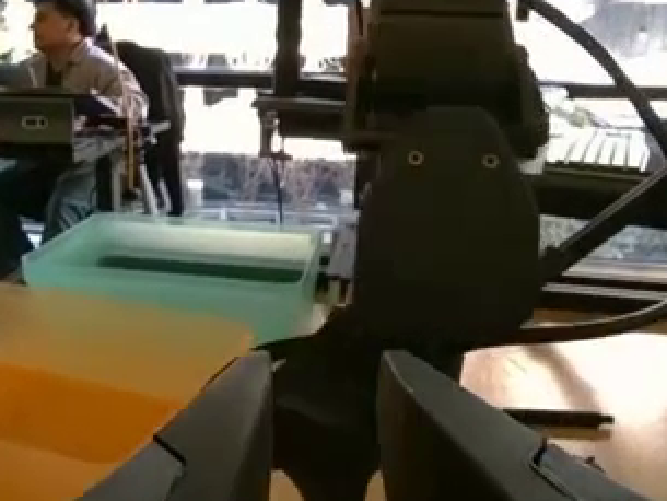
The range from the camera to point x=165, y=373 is 20.4 in.
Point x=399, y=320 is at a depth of 9.6 in.
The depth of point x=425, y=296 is 9.6 in.
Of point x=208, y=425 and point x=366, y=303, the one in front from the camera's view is point x=208, y=425.
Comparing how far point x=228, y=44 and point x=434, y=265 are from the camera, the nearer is point x=434, y=265.
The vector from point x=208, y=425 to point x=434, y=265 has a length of 6.9 in.
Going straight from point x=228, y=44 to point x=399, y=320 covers 124.3 in.
